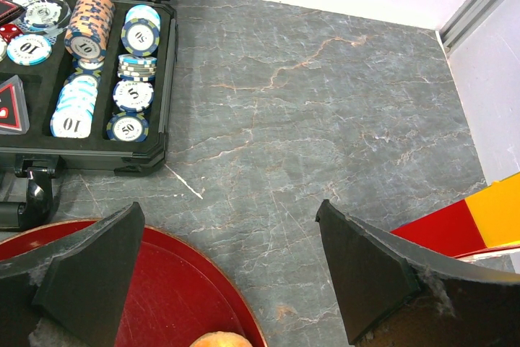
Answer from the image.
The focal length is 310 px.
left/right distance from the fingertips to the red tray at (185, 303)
Left by 4.2 cm.
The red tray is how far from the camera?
27.6 cm.
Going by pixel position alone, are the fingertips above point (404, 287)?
Yes.
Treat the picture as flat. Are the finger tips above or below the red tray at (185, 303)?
Above.
